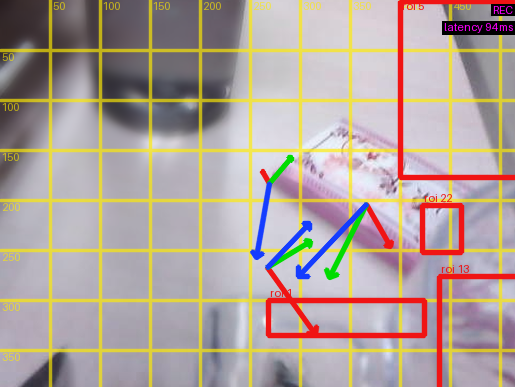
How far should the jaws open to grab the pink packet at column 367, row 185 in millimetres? 65 mm
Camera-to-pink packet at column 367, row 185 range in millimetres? 210 mm
